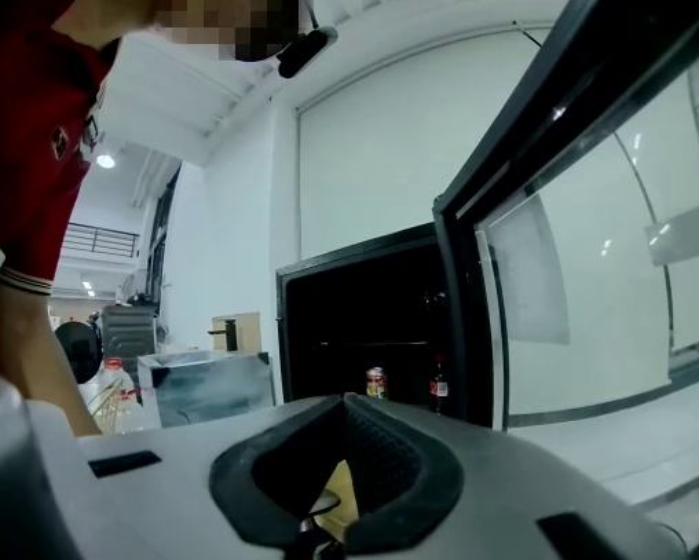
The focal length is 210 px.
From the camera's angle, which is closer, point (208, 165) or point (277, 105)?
point (277, 105)

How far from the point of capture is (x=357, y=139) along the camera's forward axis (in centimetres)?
121.2

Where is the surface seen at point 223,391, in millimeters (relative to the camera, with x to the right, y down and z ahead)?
(-542, 478, 739)

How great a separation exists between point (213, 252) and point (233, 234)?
322 mm

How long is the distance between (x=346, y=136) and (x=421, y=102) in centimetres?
53.2

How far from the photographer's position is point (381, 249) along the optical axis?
342mm

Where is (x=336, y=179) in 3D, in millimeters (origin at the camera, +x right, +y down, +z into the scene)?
(-80, -640, 1252)

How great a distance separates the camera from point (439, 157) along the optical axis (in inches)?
36.41

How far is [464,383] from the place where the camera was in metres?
0.201

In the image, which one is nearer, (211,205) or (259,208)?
(259,208)

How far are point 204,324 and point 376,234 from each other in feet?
5.134

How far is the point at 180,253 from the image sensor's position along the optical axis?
2.059 meters

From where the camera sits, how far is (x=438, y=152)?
93.1cm

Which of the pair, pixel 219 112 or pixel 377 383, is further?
pixel 219 112

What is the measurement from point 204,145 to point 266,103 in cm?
106.8

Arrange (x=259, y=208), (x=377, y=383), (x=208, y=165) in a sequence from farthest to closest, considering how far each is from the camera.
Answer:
1. (x=208, y=165)
2. (x=259, y=208)
3. (x=377, y=383)

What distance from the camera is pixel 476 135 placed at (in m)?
0.832

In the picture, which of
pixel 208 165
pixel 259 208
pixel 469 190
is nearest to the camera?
pixel 469 190

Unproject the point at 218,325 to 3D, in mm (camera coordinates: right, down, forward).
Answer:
(-872, 296, 1216)

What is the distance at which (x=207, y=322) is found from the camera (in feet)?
4.896

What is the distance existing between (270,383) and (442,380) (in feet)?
2.885

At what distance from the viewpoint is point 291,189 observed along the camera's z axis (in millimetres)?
1368

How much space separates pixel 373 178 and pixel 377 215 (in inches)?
9.33
